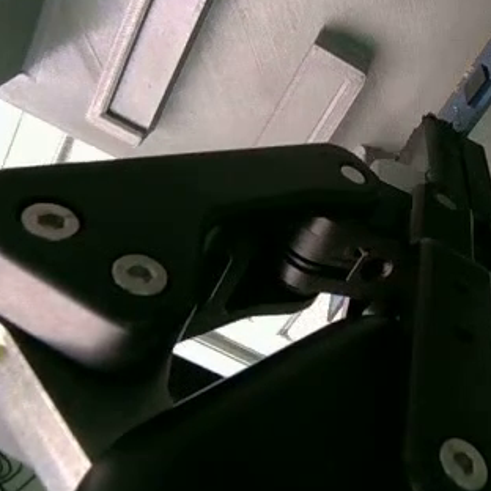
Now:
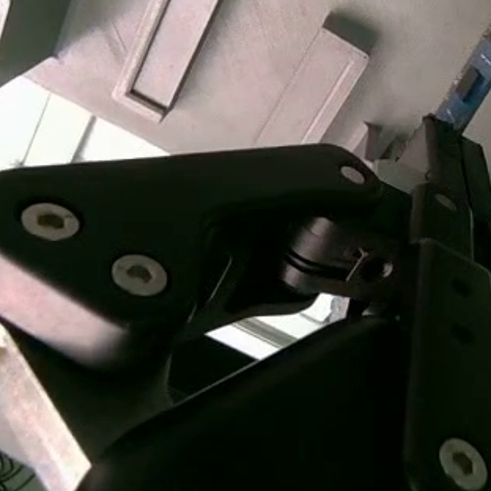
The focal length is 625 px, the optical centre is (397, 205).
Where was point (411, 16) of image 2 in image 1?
[412, 31]
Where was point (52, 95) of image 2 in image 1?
[24, 114]
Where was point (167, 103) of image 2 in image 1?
[147, 124]
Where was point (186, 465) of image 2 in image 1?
on the gripper
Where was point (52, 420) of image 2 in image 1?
on the gripper
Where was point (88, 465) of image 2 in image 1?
on the gripper
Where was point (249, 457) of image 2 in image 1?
on the gripper
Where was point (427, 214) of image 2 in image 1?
on the gripper
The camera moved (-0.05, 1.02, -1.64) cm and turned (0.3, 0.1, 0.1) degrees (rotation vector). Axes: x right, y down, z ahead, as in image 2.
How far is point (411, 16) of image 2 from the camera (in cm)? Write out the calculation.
Match in image 1: (412, 31)
Lens distortion: small
Without the rotation = (412, 31) rotated by (-0.3, -0.1, -0.1) degrees = (411, 35)
Parallax in y = 35 - 16 = 19 px
Pixels from centre = 35 - 205 = -170 px
Depth = (focal length * move down - pixels from centre * move ahead) / parallax = (625 * 1.02 - (-170) * (-1.64)) / 19 = (637.5 - 278.8) / 19 = 358.7 / 19 = 18.9 cm
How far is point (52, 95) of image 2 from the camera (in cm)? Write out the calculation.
Match in image 1: (24, 114)
Lens distortion: small
Without the rotation = (24, 114) rotated by (-0.3, -0.1, -0.1) degrees = (23, 118)
Parallax in x = 23 - 52 = -29 px
Pixels from centre = 23 - 397 = -374 px
Depth = (focal length * move right - pixels from centre * move ahead) / parallax = (625 * (-0.05) - (-374) * (-1.64)) / (-29) = (-31.25 - 613.36) / (-29) = -644.61 / (-29) = 22.2 cm
